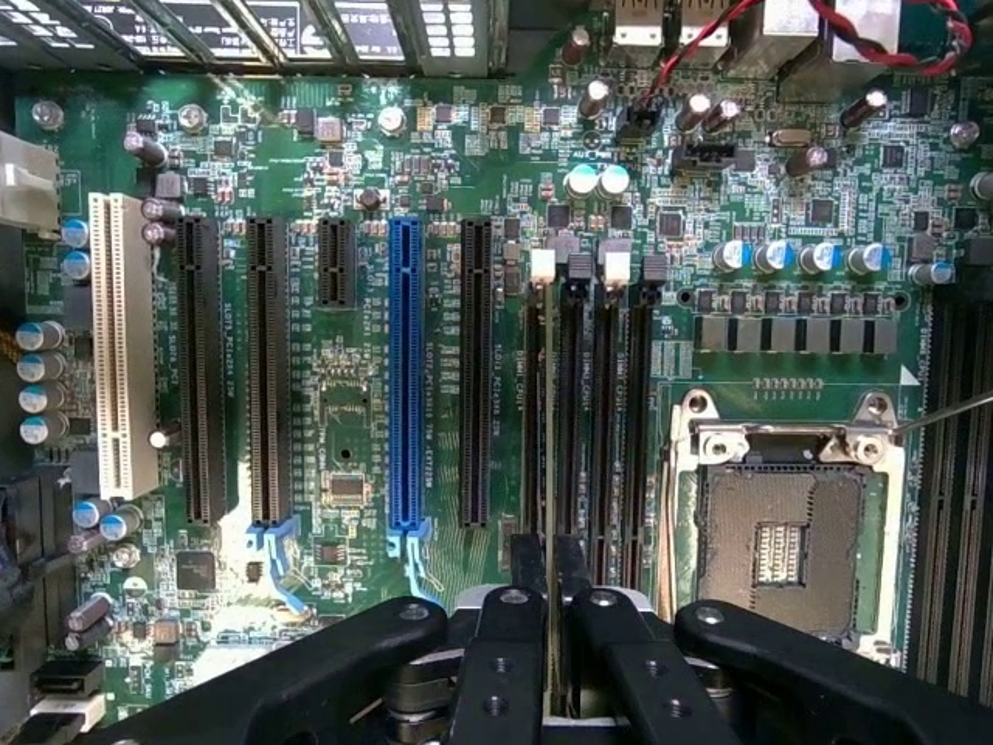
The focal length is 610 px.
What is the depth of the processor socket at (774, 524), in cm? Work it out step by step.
Real size ~ 7.6 cm
Edge pixels: (661, 521), (900, 528)
Size in the image = sqrt((900 - 661)**2 + (528 - 521)**2) = 239 px
Distance from the camera = focal length * real size / size in the image = 610 * 7.6 / 239 = 19.4 cm
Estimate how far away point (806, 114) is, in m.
0.179
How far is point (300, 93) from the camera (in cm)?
17.6
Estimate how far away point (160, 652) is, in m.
0.189
